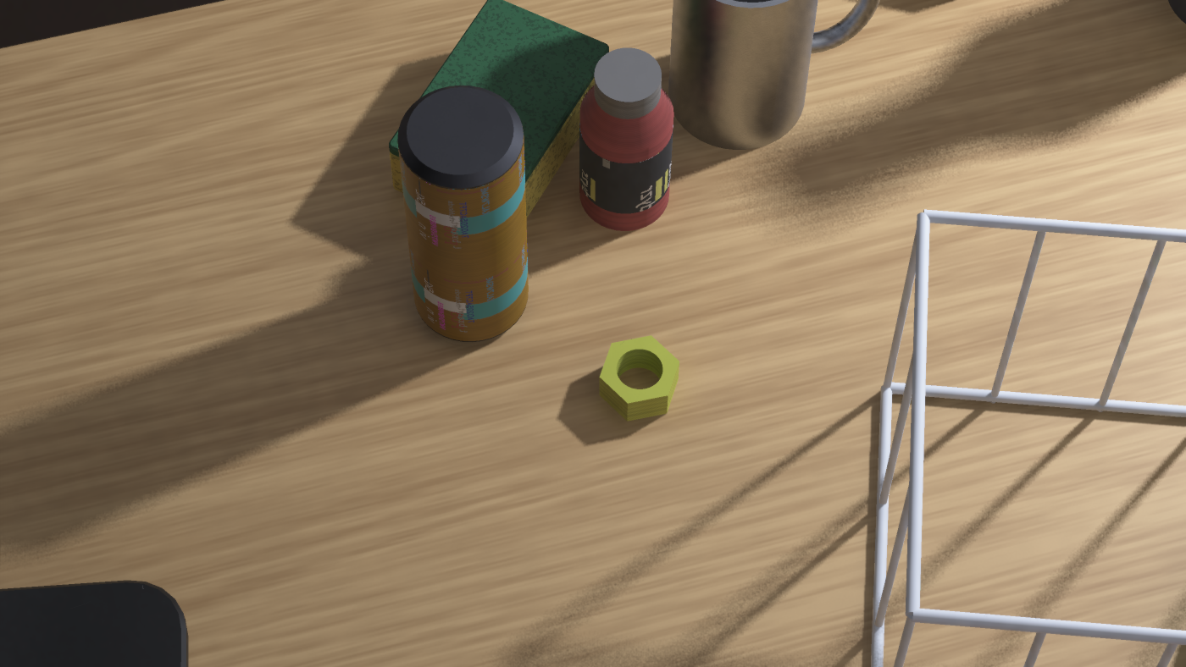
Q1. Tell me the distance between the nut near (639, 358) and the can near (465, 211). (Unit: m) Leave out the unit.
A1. 0.129

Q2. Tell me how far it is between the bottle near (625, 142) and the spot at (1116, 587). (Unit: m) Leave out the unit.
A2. 0.292

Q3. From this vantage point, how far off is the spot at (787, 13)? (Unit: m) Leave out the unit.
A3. 1.138

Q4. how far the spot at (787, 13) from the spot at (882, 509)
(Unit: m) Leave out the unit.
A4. 0.226

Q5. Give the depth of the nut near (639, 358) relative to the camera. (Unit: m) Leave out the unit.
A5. 1.152

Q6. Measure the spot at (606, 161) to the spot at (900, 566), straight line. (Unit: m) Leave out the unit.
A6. 0.226

